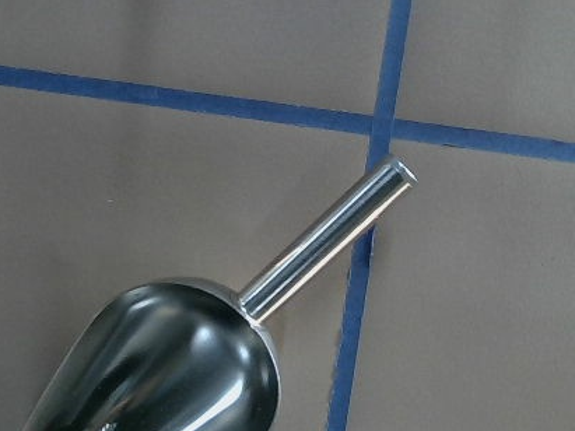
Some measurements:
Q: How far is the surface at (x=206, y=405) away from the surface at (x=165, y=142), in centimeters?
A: 13.3 centimeters
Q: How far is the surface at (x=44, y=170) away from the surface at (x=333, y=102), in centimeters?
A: 15.3 centimeters
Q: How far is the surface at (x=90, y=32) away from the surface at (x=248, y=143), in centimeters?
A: 9.8 centimeters
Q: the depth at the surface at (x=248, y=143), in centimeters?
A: 33.2 centimeters
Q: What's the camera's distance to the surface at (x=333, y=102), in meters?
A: 0.332 meters
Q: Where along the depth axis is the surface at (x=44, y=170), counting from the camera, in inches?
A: 13.1 inches
